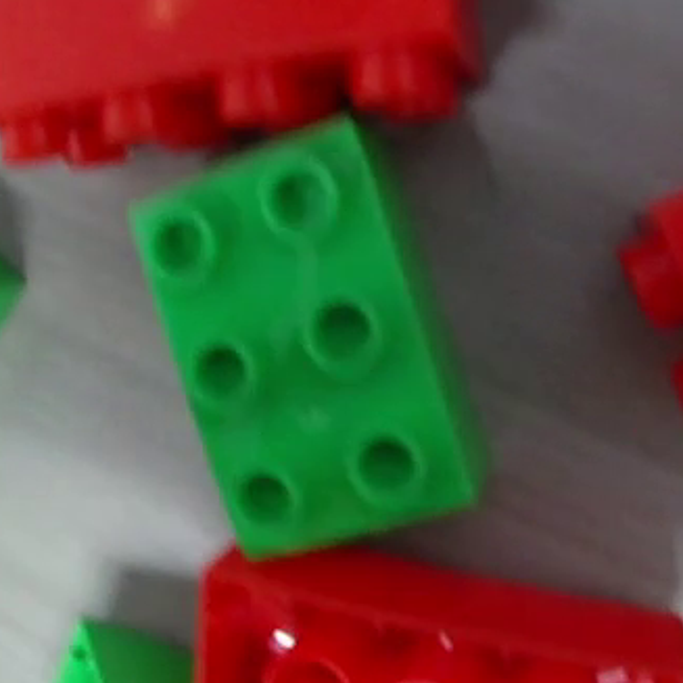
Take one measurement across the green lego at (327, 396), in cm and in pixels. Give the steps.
True size ~ 4.7 cm
Endpoints: (244, 157), (374, 532)
Size in pixels = sqrt((374 - 244)**2 + (532 - 157)**2) = 397 px
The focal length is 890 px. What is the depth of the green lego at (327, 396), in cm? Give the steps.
Distance from the camera = focal length * true size / size in pixels = 890 * 4.7 / 397 = 10.5 cm
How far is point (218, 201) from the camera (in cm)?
10.1
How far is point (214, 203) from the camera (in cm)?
10.1
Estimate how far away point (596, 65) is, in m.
0.110
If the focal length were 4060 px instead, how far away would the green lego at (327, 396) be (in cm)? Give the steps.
Distance from the camera = focal length * true size / size in pixels = 4060 * 4.7 / 397 = 48.1 cm
